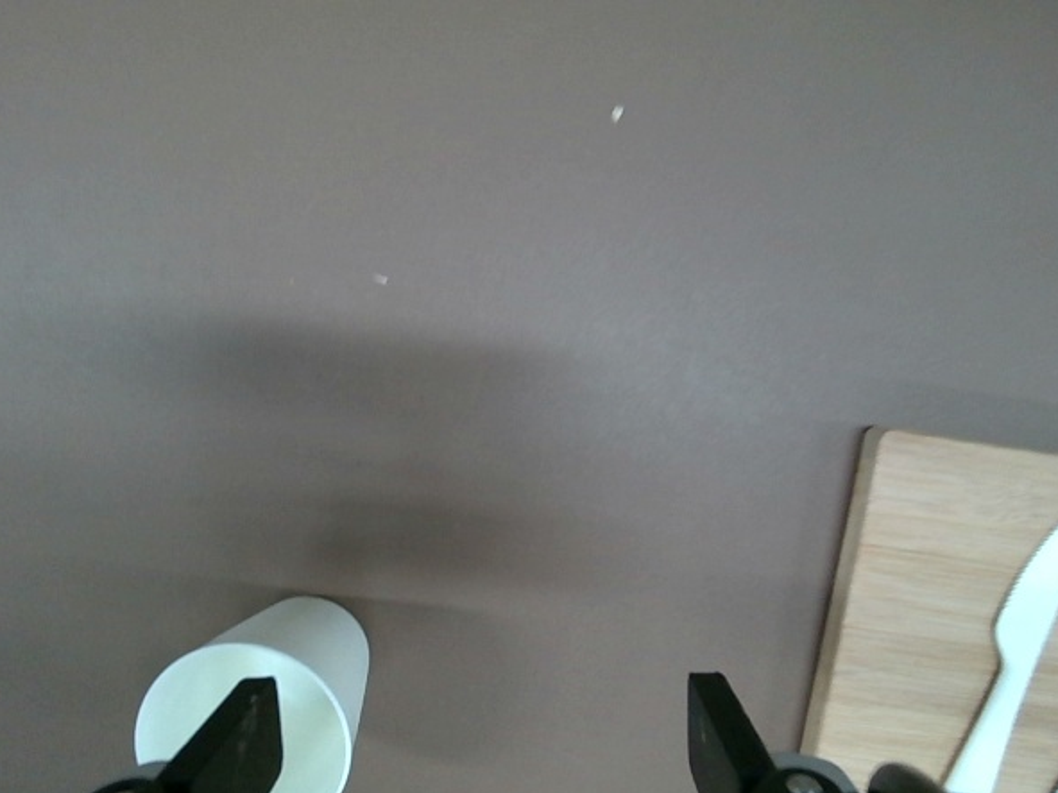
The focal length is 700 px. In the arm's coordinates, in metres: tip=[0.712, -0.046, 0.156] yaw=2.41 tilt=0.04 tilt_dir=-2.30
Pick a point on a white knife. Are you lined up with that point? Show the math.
White knife: pixel (1026, 645)
Going straight down, the gripper lands at: (501, 538)
Error right in the picture: about 0.233 m
Error up in the picture: about -0.049 m
Picture right, in the arm's axes = (cos(yaw), sin(yaw)) = (cos(2.41), sin(2.41)) = (-0.744, 0.668)
Picture up, in the arm's axes = (-sin(yaw), cos(yaw)) = (-0.668, -0.744)
Move = error right * picture right + error up * picture up = 0.233 * (-0.744, 0.668) + (-0.049) * (-0.668, -0.744) = (-0.141, 0.192) m
New position = tip + move = (0.712, -0.046) + (-0.141, 0.192) = (0.571, 0.146) m
Distance to move = sqrt((-0.141)^2 + 0.192^2) = 0.238 m
Lined up (within 0.02 m)? 0.238 >= 0.02, so no
